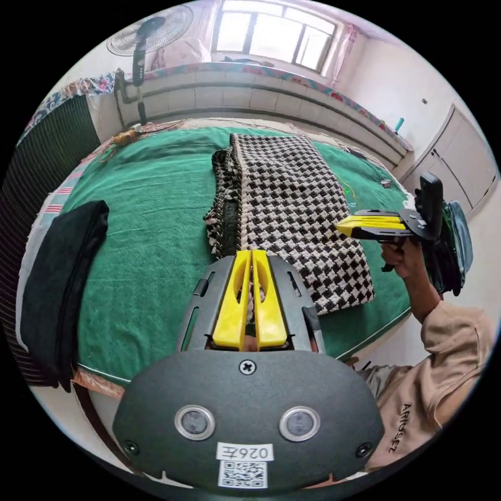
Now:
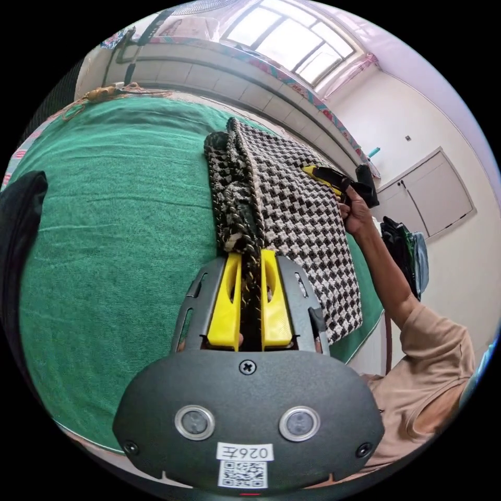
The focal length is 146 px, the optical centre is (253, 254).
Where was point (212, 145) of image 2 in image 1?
[217, 161]
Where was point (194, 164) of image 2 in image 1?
[206, 179]
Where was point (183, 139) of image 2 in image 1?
[197, 161]
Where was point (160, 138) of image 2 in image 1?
[181, 165]
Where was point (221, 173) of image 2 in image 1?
[224, 179]
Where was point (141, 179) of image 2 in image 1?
[171, 196]
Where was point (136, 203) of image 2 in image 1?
[170, 211]
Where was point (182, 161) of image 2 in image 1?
[198, 179]
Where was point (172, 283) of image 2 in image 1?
[191, 253]
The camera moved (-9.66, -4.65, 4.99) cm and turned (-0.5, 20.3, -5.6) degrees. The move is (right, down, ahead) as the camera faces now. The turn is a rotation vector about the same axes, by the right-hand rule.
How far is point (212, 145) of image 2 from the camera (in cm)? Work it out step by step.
Same point in image 1: (217, 161)
Lens distortion: too large to triangulate
Depth by eye ≈ 21.6 cm
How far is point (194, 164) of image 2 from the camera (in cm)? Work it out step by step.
Same point in image 1: (206, 179)
Lens distortion: too large to triangulate
Depth by eye ≈ 20.3 cm
